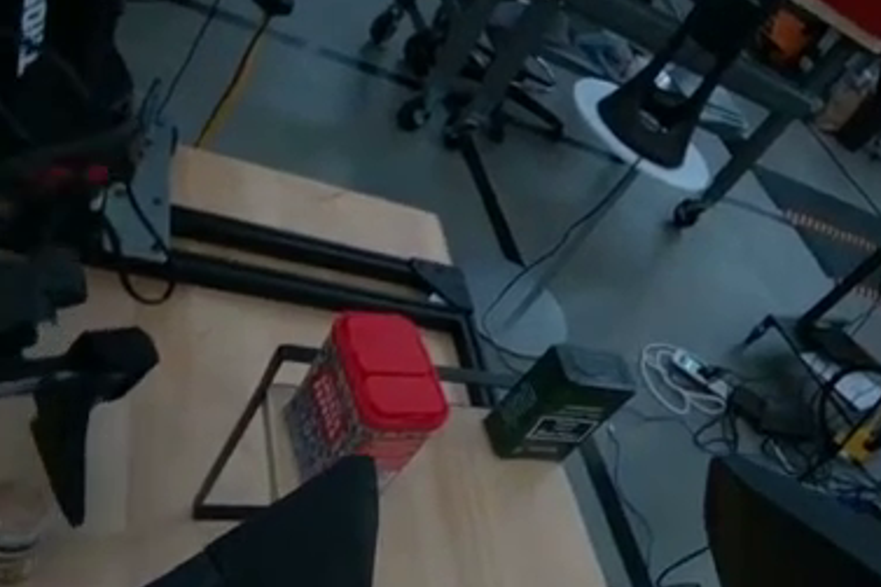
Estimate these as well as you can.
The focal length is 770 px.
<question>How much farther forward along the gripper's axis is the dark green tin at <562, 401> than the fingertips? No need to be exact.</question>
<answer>About 0.31 m.</answer>
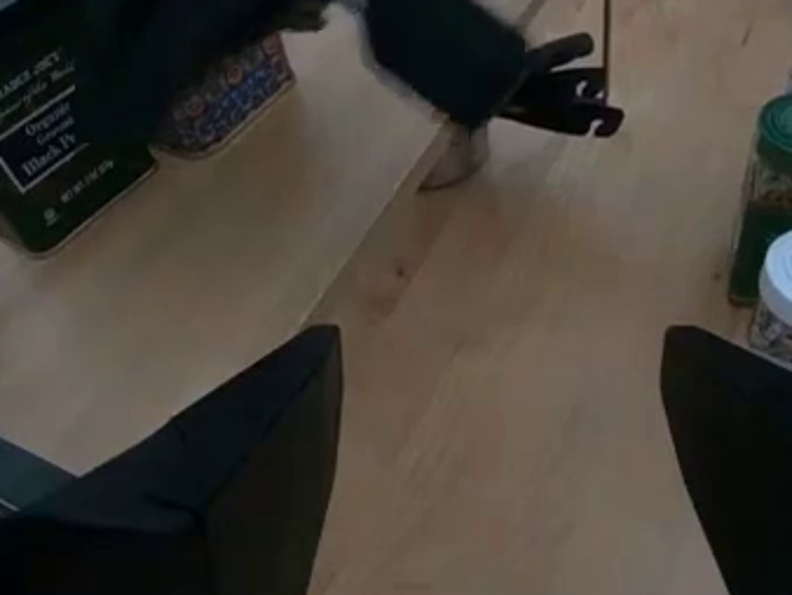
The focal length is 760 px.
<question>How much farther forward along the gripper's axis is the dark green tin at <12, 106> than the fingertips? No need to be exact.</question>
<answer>About 0.14 m.</answer>
